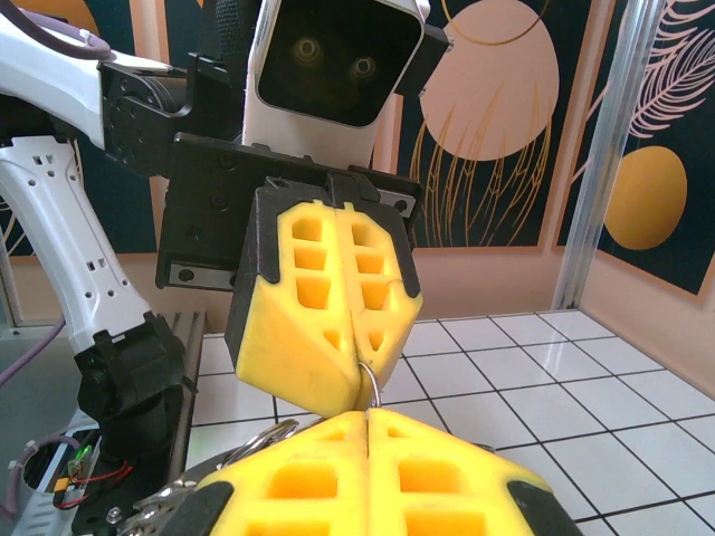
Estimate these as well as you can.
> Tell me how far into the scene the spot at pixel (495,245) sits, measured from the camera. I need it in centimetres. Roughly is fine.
85 centimetres
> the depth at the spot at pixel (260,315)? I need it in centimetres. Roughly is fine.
12 centimetres
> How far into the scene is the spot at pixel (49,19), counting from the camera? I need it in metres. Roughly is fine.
0.31 metres
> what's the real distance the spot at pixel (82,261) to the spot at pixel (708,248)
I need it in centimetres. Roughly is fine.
82 centimetres
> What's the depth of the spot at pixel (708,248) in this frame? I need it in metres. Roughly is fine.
0.66 metres
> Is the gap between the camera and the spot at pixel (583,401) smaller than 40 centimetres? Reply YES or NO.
NO
